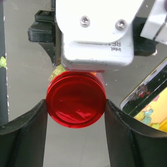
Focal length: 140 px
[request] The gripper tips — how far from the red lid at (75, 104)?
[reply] approximately 1.2 centimetres
